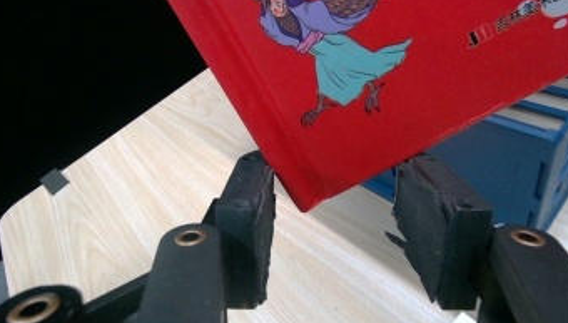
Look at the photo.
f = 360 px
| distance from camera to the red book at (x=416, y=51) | 0.084 metres. |
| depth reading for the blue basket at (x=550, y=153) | 0.135 metres. |
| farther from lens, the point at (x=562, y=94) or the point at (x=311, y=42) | The point at (x=562, y=94). |
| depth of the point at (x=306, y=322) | 0.214 metres. |
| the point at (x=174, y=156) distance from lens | 0.374 metres. |
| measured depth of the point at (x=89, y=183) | 0.394 metres. |
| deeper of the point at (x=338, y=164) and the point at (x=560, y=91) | The point at (x=560, y=91). |
